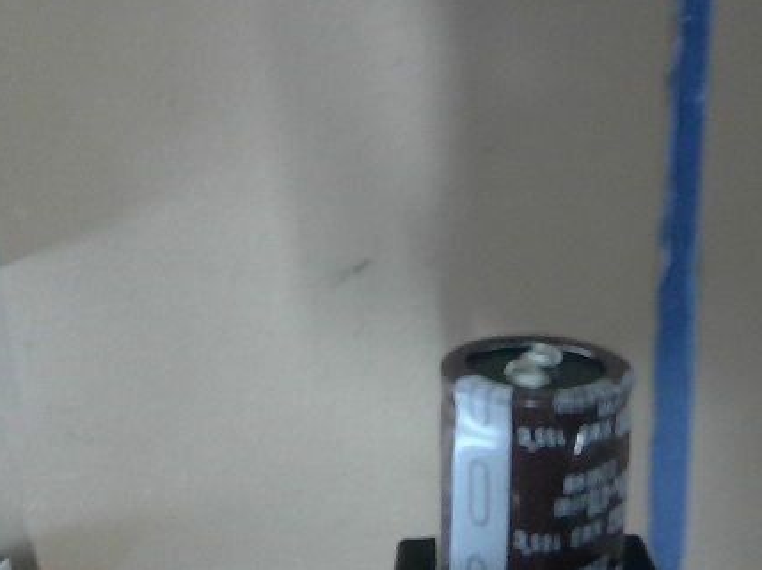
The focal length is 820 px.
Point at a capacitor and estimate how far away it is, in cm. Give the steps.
Position in the image: (533, 405)
Opposite edges: (443, 515), (624, 517)
Span in the image = √((624 − 443)² + (517 − 515)²) = 181 px
True span ≈ 2.9 cm
Depth = focal length × true span ÷ span in the image = 820 × 2.9 ÷ 181 = 13.1 cm
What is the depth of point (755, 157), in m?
0.202
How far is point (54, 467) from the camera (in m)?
0.241
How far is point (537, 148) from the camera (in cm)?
20.5
